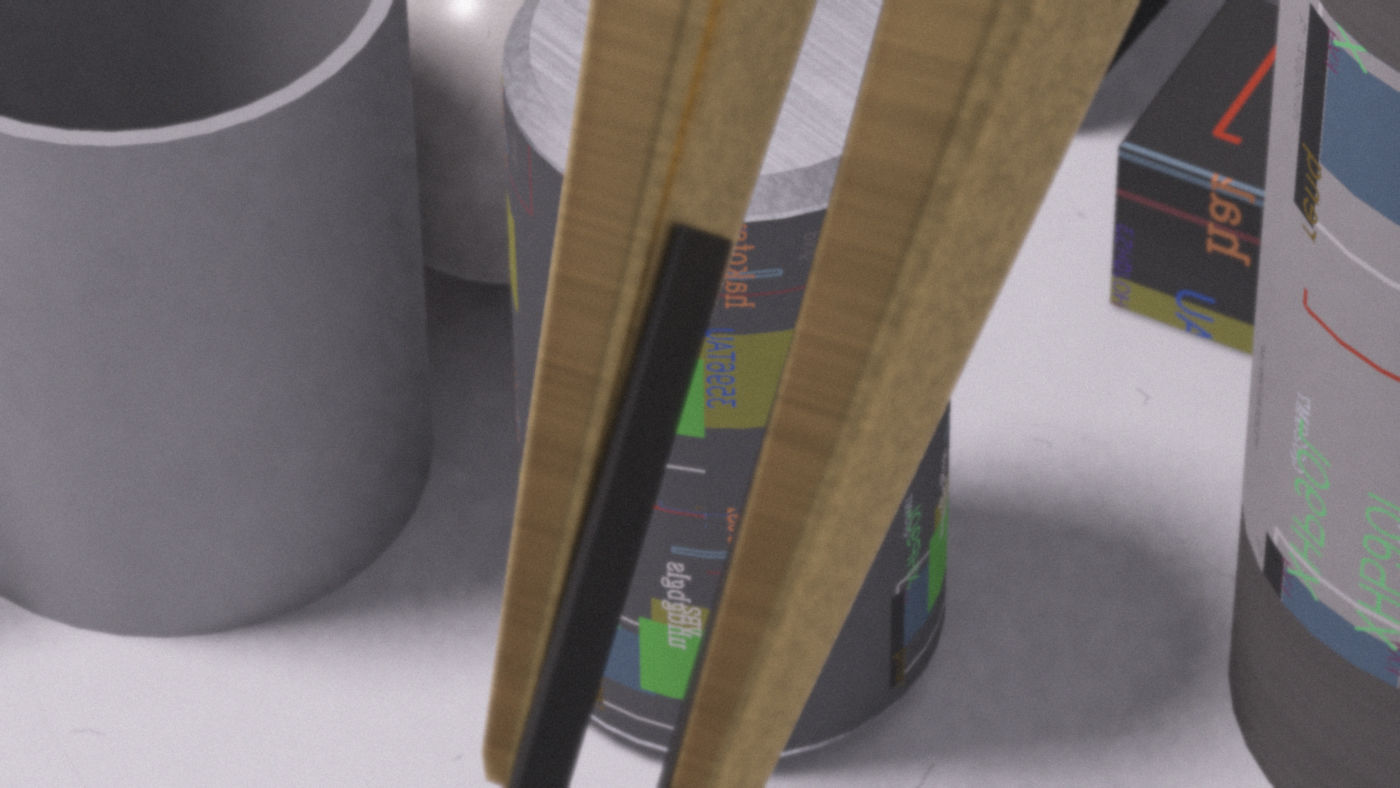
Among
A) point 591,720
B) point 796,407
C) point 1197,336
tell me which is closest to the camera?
point 796,407

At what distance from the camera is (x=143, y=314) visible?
87.7 centimetres

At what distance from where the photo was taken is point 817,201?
823mm

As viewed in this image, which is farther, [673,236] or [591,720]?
[591,720]

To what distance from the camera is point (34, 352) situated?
88.6 cm

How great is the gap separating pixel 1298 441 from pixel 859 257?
46.5 cm

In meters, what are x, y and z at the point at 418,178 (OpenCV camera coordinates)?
(-0.045, -0.035, 0.944)

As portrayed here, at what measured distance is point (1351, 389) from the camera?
83.1 centimetres

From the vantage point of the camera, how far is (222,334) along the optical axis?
88.3 cm

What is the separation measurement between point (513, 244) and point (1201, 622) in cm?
13.9

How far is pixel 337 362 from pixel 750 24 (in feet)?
1.643

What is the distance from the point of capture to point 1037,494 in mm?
947

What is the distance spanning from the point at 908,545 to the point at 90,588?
13.2 centimetres

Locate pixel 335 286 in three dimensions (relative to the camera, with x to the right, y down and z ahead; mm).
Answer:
(-55, -16, 891)

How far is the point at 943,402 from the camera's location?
39.8 centimetres

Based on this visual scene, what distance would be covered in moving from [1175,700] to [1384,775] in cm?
4.9

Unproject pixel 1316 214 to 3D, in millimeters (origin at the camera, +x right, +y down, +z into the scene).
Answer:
(86, -25, 819)

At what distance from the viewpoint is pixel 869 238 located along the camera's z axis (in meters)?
0.392

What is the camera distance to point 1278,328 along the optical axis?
84.5cm

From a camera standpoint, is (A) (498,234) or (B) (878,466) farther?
(A) (498,234)

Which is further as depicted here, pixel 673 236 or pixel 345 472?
pixel 345 472

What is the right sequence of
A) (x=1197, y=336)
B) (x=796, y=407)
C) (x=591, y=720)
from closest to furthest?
1. (x=796, y=407)
2. (x=591, y=720)
3. (x=1197, y=336)

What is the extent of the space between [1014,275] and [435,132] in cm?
10.7
